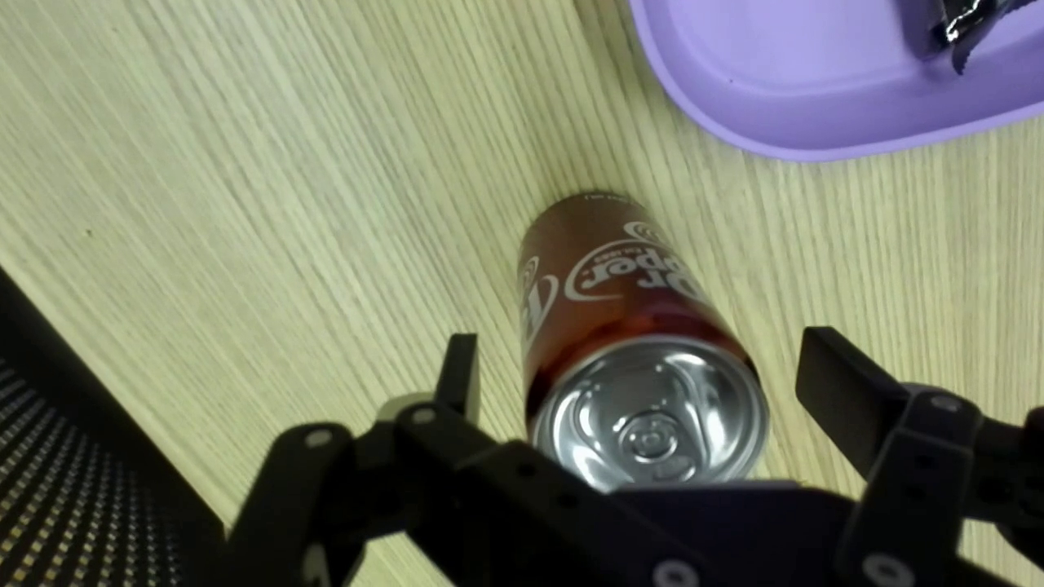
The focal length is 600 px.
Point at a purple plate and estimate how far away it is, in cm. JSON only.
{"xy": [799, 76], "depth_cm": 20.1}
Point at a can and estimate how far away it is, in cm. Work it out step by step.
Pixel: (647, 408)
Endpoints: (523, 348), (729, 329)
Size in pixels = √((729 - 523)² + (348 - 329)²) = 207 px
True size ≈ 5.0 cm
Distance = focal length · true size / size in pixels = 600 · 5.0 / 207 = 14.5 cm
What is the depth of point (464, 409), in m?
0.121
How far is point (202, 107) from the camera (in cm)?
20.1
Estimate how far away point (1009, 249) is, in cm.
23.4
